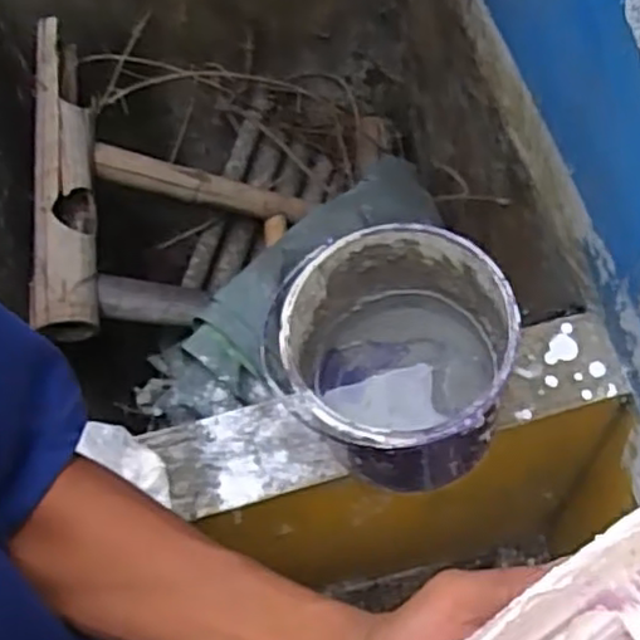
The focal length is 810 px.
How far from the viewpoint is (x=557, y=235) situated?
2.871 ft

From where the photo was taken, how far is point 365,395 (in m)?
0.795

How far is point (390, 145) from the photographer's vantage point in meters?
1.625

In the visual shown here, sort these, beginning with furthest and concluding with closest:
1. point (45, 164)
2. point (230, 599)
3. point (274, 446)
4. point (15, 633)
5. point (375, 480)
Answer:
1. point (45, 164)
2. point (274, 446)
3. point (375, 480)
4. point (230, 599)
5. point (15, 633)

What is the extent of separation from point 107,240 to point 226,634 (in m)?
1.583

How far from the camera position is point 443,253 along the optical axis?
0.688 m

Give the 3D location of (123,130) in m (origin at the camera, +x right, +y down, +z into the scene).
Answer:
(-0.365, -0.357, 1.530)

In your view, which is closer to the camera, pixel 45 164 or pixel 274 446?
pixel 274 446

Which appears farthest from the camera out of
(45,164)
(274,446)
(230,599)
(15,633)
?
(45,164)

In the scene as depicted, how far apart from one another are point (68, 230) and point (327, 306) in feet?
1.666

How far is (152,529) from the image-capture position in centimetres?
40.1

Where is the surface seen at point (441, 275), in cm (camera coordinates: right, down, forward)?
(11.1, -4.0, 72.6)

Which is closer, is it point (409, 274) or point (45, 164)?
point (409, 274)

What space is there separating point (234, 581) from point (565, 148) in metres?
0.583

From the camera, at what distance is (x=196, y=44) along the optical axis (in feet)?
4.582

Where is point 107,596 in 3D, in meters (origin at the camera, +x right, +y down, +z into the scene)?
(-0.099, 0.129, 0.395)

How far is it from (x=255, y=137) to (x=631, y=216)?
3.213 ft

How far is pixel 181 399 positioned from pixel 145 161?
37.3 centimetres

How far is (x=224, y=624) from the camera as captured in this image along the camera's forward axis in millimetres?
385

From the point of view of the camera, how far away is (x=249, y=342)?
1.110 metres

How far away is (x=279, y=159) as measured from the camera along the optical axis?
1.553 m

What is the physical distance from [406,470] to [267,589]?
306 mm
